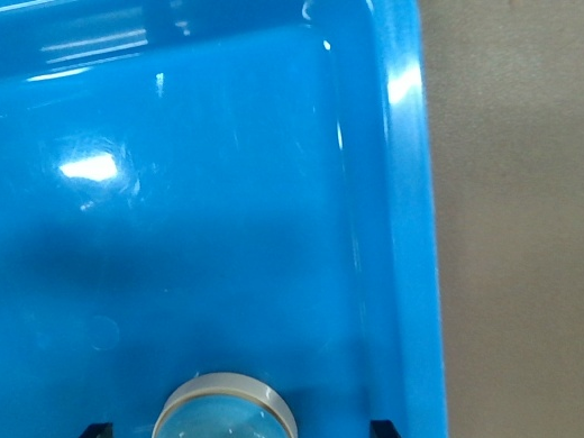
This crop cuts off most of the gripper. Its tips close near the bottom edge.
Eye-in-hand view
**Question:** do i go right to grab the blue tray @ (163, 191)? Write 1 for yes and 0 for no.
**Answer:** 0

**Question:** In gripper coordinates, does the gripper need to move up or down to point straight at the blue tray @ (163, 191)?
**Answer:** Go up.

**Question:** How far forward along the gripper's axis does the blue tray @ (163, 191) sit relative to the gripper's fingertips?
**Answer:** About 0.021 m, forward only.

